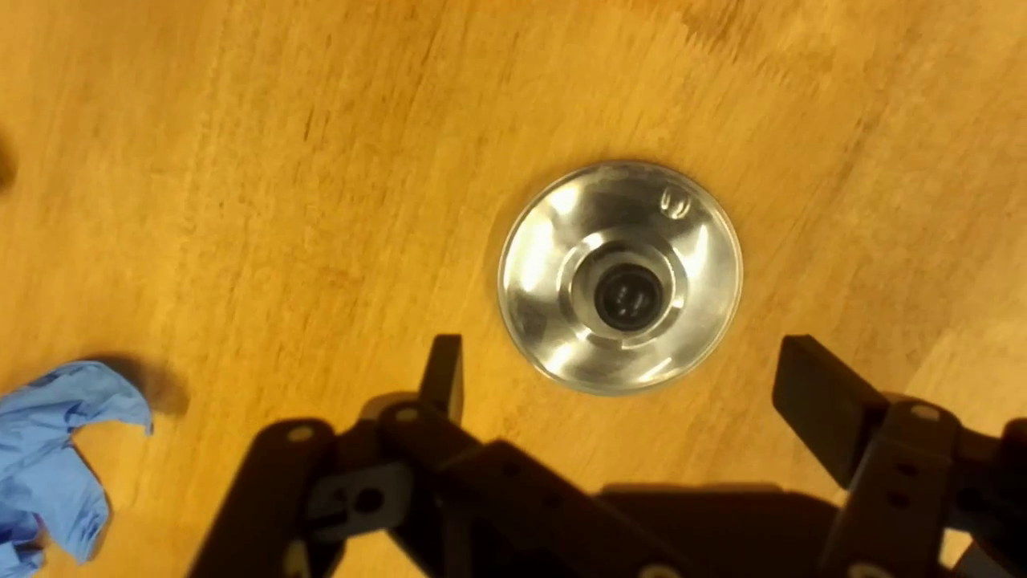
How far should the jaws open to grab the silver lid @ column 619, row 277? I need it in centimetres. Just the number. 9.4
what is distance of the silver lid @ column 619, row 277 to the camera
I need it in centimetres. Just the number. 20.9
